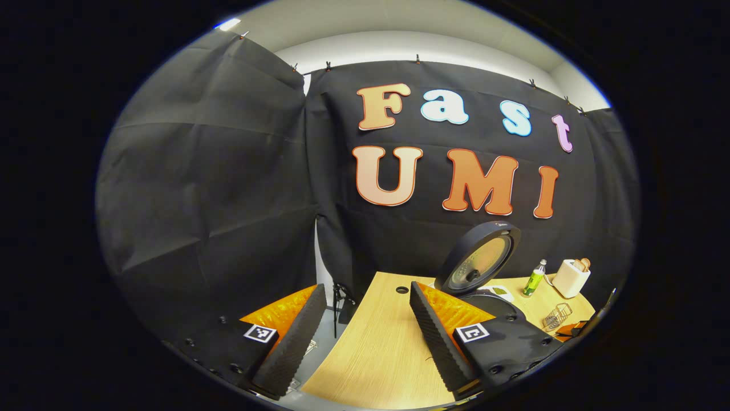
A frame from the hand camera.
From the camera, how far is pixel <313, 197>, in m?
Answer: roughly 1.010m
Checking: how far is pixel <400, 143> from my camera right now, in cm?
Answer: roughly 79.1cm
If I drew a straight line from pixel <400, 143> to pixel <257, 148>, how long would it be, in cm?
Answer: roughly 62.6cm
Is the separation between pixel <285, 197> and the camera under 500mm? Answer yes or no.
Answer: no
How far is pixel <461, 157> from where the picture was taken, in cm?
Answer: roughly 70.8cm
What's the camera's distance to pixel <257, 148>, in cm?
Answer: roughly 59.3cm
